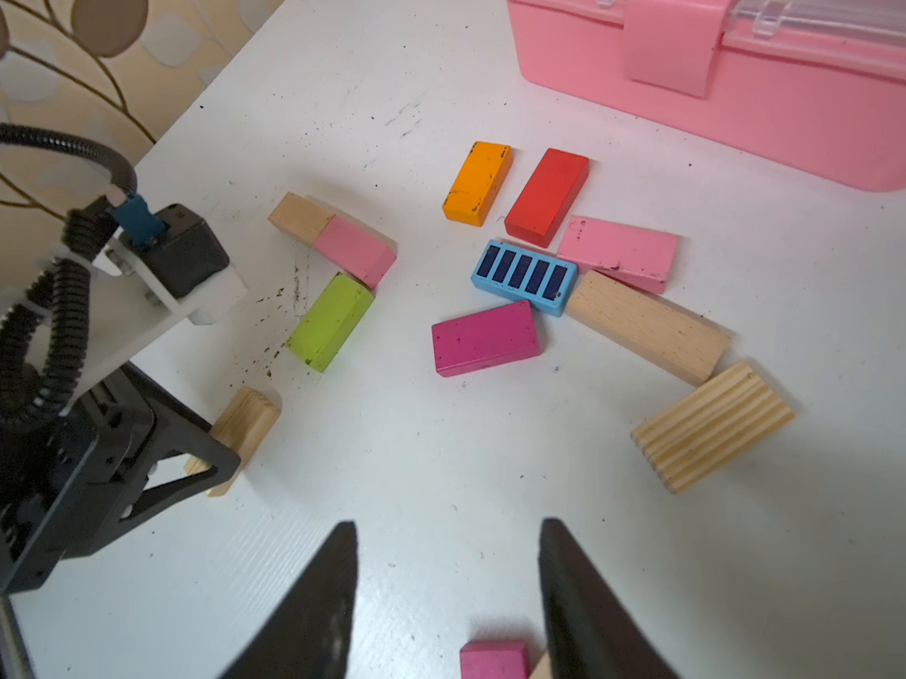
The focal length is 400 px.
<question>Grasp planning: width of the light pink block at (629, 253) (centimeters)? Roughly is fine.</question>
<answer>Close to 3 centimeters.</answer>
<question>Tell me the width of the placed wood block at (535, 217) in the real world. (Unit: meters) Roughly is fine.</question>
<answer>0.03 meters, roughly.</answer>
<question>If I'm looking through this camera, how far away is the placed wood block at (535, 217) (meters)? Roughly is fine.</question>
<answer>Roughly 0.25 meters from the viewpoint.</answer>
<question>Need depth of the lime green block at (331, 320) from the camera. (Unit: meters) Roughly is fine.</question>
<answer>The depth is 0.27 meters.</answer>
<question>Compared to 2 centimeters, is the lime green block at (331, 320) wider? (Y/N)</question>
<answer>Y</answer>
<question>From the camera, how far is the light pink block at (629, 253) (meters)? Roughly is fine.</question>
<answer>That's 0.22 meters.</answer>
